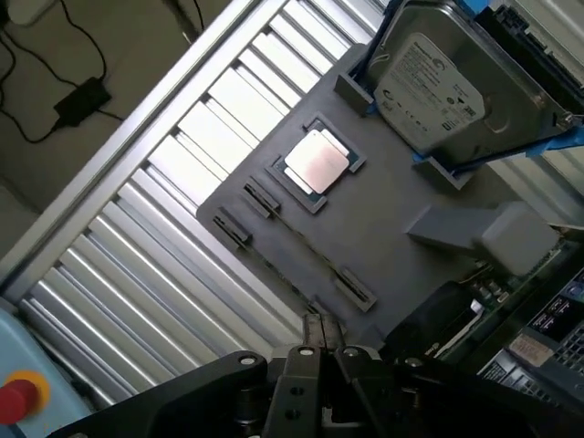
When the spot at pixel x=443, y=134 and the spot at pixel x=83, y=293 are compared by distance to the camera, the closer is the spot at pixel x=443, y=134.
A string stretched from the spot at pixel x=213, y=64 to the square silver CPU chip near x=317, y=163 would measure 130 millimeters.
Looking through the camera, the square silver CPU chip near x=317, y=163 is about 293 millimeters away.
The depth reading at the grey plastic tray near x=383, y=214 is 307 millimeters.
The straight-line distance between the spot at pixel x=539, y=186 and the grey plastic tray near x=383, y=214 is 143 millimeters.
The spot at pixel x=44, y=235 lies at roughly 323 millimeters from the camera.
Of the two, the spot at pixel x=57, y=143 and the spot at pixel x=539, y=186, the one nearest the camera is the spot at pixel x=539, y=186.
